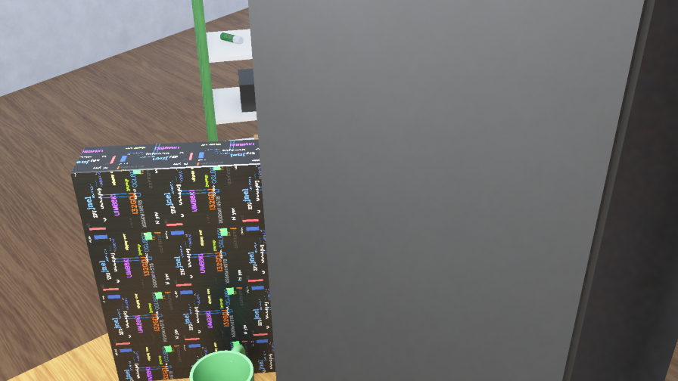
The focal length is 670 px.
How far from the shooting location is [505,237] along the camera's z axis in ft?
1.110

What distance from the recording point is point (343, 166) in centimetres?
40.4

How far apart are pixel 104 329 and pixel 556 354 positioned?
5.681 ft

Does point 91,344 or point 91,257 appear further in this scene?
point 91,344

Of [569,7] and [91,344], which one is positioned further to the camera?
[91,344]

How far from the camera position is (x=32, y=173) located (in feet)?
8.807

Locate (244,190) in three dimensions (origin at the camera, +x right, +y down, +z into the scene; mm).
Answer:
(-96, 0, 682)

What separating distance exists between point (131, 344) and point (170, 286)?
96 mm

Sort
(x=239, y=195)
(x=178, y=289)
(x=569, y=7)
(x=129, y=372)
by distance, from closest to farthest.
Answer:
(x=569, y=7)
(x=239, y=195)
(x=178, y=289)
(x=129, y=372)

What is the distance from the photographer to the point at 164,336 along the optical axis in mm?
767

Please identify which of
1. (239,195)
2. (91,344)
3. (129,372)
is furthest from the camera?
(91,344)

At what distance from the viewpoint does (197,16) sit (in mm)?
1652

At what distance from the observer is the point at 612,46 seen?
10.45 inches

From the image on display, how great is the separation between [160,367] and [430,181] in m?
0.546

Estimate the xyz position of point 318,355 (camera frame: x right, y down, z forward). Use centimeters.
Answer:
(-1.5, 12.5, 50.3)

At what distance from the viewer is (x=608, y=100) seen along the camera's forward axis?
10.82 inches

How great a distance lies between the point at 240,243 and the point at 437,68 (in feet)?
1.415

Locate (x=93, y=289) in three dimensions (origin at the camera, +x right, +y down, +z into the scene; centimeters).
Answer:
(-74.6, 30.0, 202.6)

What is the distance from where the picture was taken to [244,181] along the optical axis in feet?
2.222

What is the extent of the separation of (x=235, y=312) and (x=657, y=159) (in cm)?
53.2

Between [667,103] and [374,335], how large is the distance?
0.232 metres

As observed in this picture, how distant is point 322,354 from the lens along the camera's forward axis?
49.9 cm
